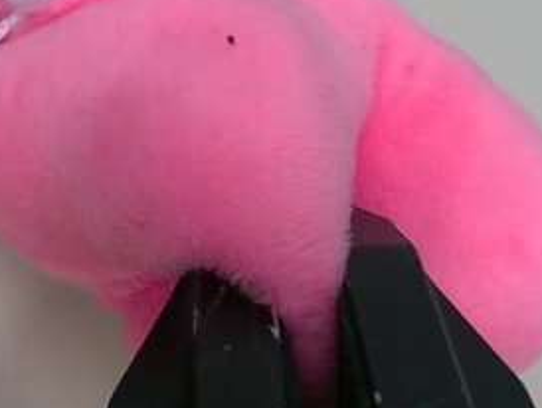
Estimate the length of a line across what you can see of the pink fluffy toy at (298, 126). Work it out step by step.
True size ~ 5.8 cm
Opposite edges: (128, 338), (396, 7)
Apparent size = sqrt((396 - 128)**2 + (338 - 7)**2) = 426 px
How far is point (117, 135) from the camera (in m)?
0.08
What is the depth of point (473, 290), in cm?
9.7
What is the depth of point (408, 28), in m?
0.11
